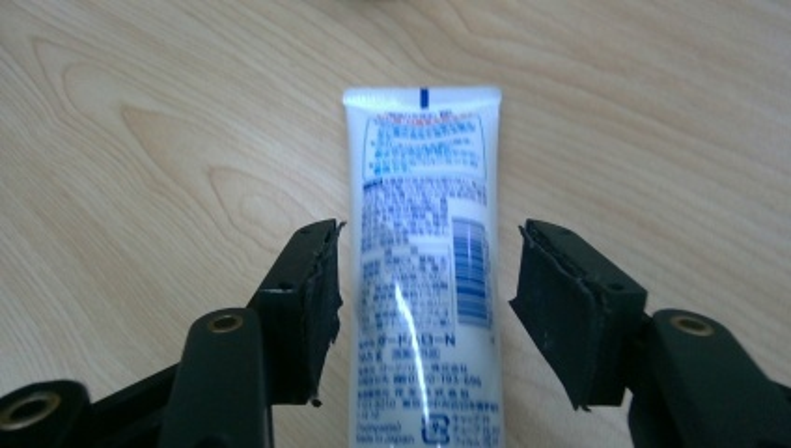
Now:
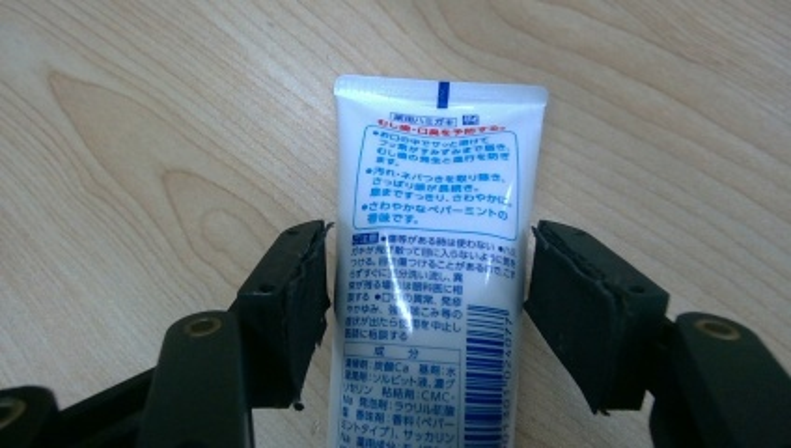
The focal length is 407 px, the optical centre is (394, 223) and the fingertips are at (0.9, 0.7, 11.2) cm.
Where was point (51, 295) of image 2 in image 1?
[114, 268]
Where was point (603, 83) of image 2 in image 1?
[542, 87]
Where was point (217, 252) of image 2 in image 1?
[252, 225]
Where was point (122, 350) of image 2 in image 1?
[172, 307]
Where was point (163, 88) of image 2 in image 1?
[210, 112]
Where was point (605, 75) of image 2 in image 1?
[543, 82]
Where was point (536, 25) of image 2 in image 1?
[488, 53]
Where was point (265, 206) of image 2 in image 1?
[291, 188]
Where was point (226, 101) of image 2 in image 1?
[259, 117]
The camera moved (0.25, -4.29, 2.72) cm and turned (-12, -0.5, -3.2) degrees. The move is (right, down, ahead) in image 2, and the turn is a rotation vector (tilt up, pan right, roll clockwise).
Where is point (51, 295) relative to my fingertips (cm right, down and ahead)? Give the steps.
Match in image 1: (114, 268)
Lens distortion: small
Corrected for the turn = (114, 268) rotated by (12, 0.5, 3.2) degrees = (119, 167)
Parallax in y = 167 - 295 = -128 px
Pixels from centre = 167 - 223 = -56 px
Depth = (focal length · move down - pixels from centre · move ahead) / parallax = (407 · (-4.29) - (-56) · 2.72) / (-128) = (-1746.03 - (-152.32)) / (-128) = -1593.71 / (-128) = 12.5 cm
Right of the camera ≈ -10.7 cm
Down from the camera ≈ 2.2 cm
Offset = (right, down, depth) - fingertips = (-10.7, 2.2, 12.5) - (0.9, 0.7, 11.2) = (-11.6, 1.5, 1.3) cm
Between the fingers? no
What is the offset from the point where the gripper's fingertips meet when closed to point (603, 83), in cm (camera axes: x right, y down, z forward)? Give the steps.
Match in image 1: (542, 87)
Lens distortion: small
Corrected for the turn = (542, 87) rotated by (12, 0.5, 3.2) degrees = (571, -7)
Parallax in y = -7 - 83 = -90 px
Pixels from centre = -7 - 223 = -230 px
Depth = (focal length · move down - pixels from centre · move ahead) / parallax = (407 · (-4.29) - (-230) · 2.72) / (-90) = (-1746.03 - (-625.6)) / (-90) = -1120.43 / (-90) = 12.4 cm
Right of the camera = (x - centre x) · depth / focal length = (603 - 394) · 12.4 / 407 = 6.4 cm
Down from the camera = (y - centre y) · depth / focal length = (83 - 223) · 12.4 / 407 = -4.3 cm
Offset = (right, down, depth) - fingertips = (6.4, -4.3, 12.4) - (0.9, 0.7, 11.2) = (5.5, -5.0, 1.2) cm
Between the fingers? no
